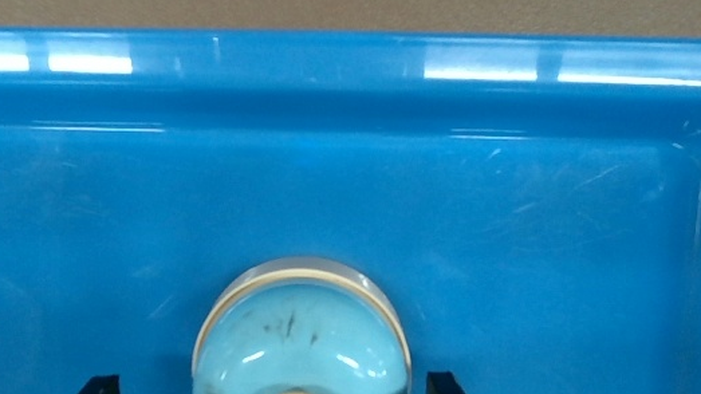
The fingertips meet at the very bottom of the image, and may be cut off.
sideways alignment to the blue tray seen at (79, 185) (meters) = left: 0.059
